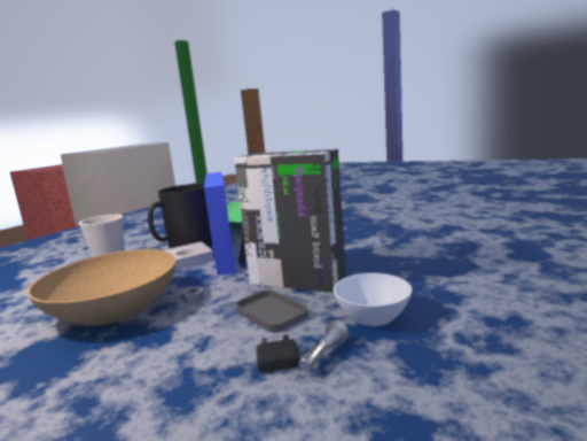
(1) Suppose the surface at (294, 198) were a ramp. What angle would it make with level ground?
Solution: 90°
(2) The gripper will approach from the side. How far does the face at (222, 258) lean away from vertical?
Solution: 0°
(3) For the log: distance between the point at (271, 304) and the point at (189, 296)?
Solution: 0.110 metres
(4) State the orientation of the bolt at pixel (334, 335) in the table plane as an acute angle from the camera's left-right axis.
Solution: 56°
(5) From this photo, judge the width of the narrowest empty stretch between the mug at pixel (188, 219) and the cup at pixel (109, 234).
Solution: 0.041 metres
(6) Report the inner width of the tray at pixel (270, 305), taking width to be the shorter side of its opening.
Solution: 0.052 metres
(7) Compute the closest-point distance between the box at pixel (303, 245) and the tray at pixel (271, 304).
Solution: 0.029 metres
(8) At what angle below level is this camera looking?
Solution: 14°
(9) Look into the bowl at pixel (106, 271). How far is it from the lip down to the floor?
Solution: 0.050 metres
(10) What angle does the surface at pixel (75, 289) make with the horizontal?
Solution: 44°
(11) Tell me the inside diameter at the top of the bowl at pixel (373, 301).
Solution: 0.082 metres
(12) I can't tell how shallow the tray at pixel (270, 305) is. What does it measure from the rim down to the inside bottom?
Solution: 0.008 metres
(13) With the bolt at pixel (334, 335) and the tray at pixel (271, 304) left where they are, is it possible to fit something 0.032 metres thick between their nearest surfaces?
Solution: yep
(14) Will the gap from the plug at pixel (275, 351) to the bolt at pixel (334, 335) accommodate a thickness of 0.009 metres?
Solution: nope
